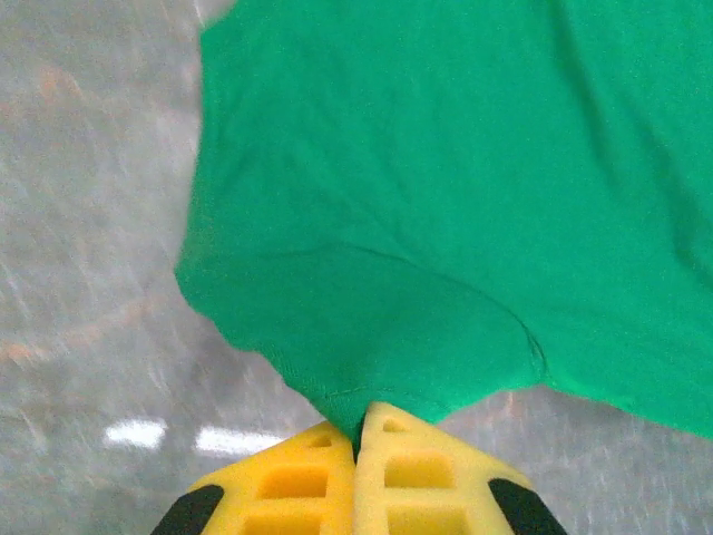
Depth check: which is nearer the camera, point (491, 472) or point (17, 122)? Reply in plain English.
Closer: point (491, 472)
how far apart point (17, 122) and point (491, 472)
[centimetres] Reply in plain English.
approx 28.6 centimeters
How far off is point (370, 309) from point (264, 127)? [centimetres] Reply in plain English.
12.4 centimeters or so.
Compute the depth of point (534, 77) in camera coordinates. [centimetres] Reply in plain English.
27.1 centimeters.
